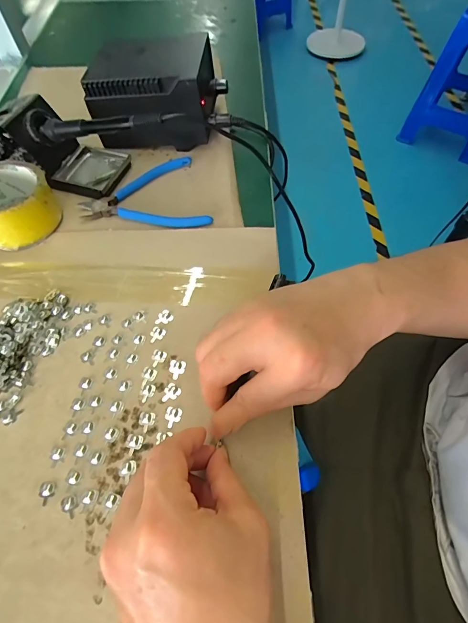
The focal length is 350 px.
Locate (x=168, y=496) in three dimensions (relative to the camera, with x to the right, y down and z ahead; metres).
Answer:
(-0.033, 0.093, 0.175)

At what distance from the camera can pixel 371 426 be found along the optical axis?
1.325 feet

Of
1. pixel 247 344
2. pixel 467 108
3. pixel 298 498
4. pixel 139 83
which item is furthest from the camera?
pixel 467 108

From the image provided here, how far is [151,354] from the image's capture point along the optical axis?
1.016ft

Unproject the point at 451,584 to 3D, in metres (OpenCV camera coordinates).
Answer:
(0.200, 0.252, 0.323)

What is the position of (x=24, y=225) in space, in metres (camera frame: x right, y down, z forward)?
(-0.213, -0.087, 0.356)

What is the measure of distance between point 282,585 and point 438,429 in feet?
0.846

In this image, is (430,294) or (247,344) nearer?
(247,344)

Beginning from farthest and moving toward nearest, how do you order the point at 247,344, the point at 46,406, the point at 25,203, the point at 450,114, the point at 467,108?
the point at 467,108 → the point at 450,114 → the point at 25,203 → the point at 46,406 → the point at 247,344

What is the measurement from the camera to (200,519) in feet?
0.568

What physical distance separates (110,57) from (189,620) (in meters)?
0.532

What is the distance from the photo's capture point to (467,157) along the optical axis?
1.639 m

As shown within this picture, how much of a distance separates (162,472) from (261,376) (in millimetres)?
82

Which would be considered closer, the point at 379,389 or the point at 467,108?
the point at 379,389

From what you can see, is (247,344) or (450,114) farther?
(450,114)

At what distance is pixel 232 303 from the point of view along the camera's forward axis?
33.8 cm

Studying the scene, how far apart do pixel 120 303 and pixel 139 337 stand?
0.045m

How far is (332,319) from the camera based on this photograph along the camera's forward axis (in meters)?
0.234

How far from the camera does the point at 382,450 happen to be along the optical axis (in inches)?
15.28

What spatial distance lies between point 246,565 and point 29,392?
0.731ft

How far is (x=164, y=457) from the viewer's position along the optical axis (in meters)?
0.197

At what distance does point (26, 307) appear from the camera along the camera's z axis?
0.329 meters

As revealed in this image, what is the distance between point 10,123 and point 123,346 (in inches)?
11.21
